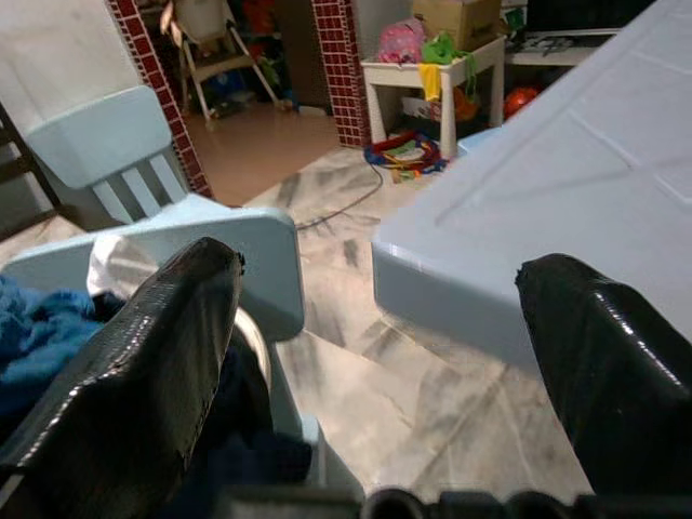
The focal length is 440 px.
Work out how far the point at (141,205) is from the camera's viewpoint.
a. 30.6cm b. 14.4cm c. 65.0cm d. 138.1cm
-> d
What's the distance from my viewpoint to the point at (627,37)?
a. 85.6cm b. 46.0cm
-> b
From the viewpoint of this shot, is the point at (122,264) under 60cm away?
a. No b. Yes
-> b
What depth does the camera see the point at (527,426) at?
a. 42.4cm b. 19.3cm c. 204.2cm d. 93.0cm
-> d
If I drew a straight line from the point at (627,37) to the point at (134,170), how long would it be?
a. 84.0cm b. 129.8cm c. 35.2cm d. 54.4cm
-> b
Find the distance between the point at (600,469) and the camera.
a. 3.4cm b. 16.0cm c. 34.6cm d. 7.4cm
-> d
